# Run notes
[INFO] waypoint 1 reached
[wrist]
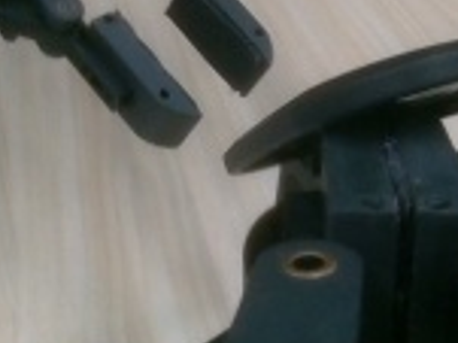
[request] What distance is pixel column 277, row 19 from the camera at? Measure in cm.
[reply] 35.1 centimeters
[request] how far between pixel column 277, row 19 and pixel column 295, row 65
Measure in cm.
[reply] 4.1 centimeters
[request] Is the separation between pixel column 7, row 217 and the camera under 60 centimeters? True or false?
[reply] true
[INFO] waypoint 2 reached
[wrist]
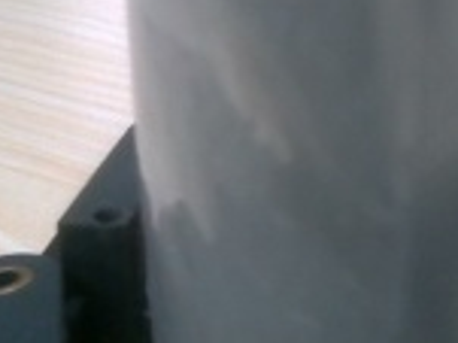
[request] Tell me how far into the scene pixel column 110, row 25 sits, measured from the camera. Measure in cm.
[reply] 34.2 centimeters
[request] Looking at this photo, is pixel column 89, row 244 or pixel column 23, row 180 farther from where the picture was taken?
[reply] pixel column 23, row 180
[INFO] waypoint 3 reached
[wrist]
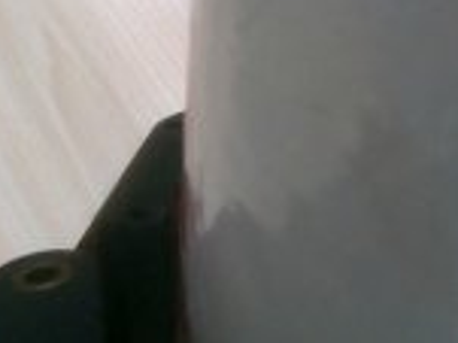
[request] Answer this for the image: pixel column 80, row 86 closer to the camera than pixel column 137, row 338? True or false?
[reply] false
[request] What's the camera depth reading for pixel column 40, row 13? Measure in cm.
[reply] 29.6 centimeters
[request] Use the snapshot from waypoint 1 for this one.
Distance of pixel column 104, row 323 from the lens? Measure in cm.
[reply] 22.5 centimeters
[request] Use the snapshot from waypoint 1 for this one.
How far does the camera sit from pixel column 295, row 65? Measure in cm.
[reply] 32.3 centimeters
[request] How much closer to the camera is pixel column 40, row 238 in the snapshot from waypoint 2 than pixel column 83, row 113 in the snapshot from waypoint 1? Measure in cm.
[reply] 8.6 centimeters
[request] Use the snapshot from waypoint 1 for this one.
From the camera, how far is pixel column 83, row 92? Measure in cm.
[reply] 30.5 centimeters
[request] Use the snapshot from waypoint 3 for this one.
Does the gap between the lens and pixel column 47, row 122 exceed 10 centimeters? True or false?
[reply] true
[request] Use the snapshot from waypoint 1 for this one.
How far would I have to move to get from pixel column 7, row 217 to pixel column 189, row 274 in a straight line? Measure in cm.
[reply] 7.2 centimeters
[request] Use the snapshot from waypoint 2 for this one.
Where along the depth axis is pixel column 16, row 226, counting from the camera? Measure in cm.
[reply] 21.5 centimeters
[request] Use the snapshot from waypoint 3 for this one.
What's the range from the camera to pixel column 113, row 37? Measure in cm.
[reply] 32.0 centimeters
